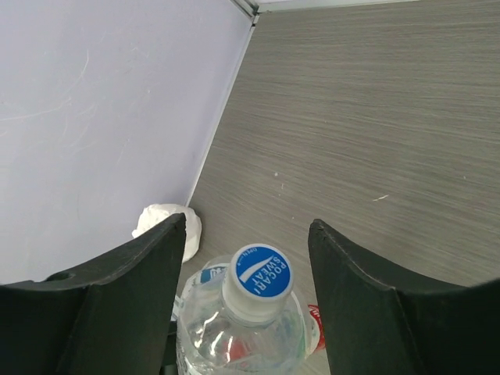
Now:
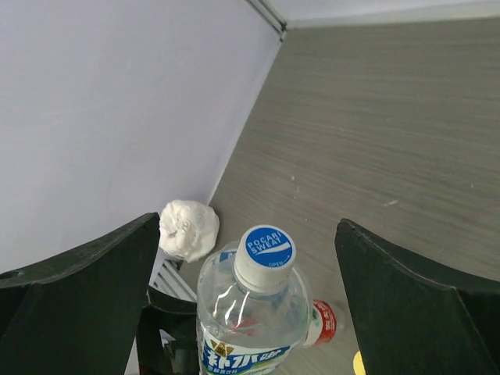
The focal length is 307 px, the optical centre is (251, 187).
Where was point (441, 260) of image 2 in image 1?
[435, 256]
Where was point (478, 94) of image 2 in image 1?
[466, 79]
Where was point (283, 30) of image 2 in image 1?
[256, 14]
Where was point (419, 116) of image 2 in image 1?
[405, 104]
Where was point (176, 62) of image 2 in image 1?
[140, 54]
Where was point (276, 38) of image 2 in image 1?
[248, 24]
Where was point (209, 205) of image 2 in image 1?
[189, 205]
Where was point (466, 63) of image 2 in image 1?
[452, 46]
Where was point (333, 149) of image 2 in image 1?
[317, 142]
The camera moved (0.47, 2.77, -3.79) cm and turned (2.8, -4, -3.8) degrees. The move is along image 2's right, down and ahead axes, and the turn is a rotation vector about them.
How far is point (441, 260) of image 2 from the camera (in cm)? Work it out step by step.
Match in image 1: (435, 256)
Lens distortion: small
Without the rotation = (435, 256) rotated by (-2.8, 4, 3.8) degrees = (462, 289)
Parallax in y = 289 - 260 = 29 px
Pixels from centre = 289 - 187 = 102 px
Depth = (focal length * move down - pixels from centre * move ahead) / parallax = (307 * 2.77 - 102 * (-3.79)) / 29 = (850.39 - (-386.58)) / 29 = 1236.97 / 29 = 42.7 cm
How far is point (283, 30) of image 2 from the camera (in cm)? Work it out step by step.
Match in image 1: (256, 14)
Lens distortion: small
Without the rotation = (256, 14) rotated by (-2.8, 4, 3.8) degrees = (288, 34)
Parallax in x = 288 - 283 = 5 px, too small to triangulate
Depth by eye ~ 83.2 cm
